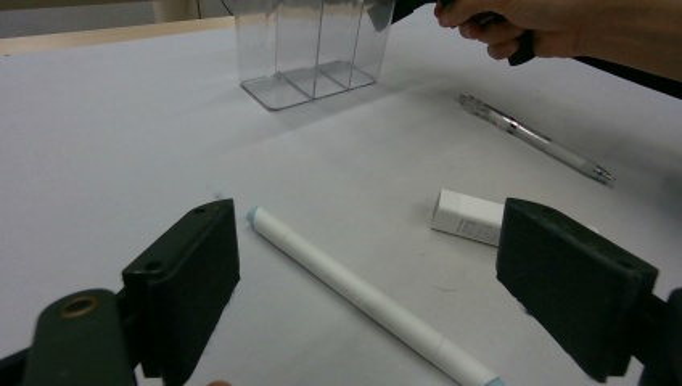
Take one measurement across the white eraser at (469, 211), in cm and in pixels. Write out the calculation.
Actual span ≈ 2.3 cm
Opposite edges: (463, 235), (473, 198)
Span in the image = √((473 - 463)² + (235 - 198)²) = 38 px
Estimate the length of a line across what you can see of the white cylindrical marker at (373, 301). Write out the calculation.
Actual span ≈ 1.2 cm
Opposite edges: (365, 312), (381, 291)
Span in the image = √((381 - 365)² + (312 - 291)²) = 26 px
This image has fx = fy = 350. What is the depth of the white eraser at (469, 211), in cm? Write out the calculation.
Depth = focal length × actual span / span in the image = 350 × 2.3 / 38 = 21.2 cm
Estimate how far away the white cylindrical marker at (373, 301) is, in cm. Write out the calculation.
Depth = focal length × actual span / span in the image = 350 × 1.2 / 26 = 16.2 cm
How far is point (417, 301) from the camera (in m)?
0.177
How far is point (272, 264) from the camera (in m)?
0.182
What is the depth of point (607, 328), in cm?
6.6
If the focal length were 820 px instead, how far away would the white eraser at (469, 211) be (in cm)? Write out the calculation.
Depth = focal length × actual span / span in the image = 820 × 2.3 / 38 = 49.6 cm
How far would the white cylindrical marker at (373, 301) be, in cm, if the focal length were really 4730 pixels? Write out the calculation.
Depth = focal length × actual span / span in the image = 4730 × 1.2 / 26 = 218.3 cm
